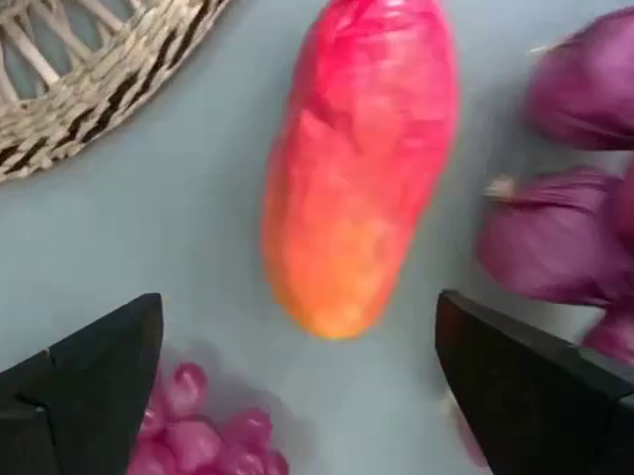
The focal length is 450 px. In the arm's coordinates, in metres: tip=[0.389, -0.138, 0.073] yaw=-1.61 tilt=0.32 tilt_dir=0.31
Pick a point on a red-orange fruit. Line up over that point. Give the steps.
Red-orange fruit: at (363, 155)
Going straight down, the gripper lands at: (310, 297)
Error right in the picture ≈ 0.014 m
Error up in the picture ≈ 0.042 m
Picture right, in the arm's axes = (cos(yaw), sin(yaw)) = (cos(-1.61), sin(-1.61)) = (-0.039, -0.999)
Picture up, in the arm's axes = (-sin(yaw), cos(yaw)) = (0.999, -0.039)
Move = error right * picture right + error up * picture up = 0.014 * (-0.039, -0.999) + 0.042 * (0.999, -0.039) = (0.041, -0.016) m
Goal = tip + move = (0.389, -0.138) + (0.041, -0.016) = (0.430, -0.154) m
Length of the move = sqrt(0.041^2 + (-0.016)^2) = 0.044 m
Lined up to begin with (within 0.02 m)? 0.044 >= 0.02, so no
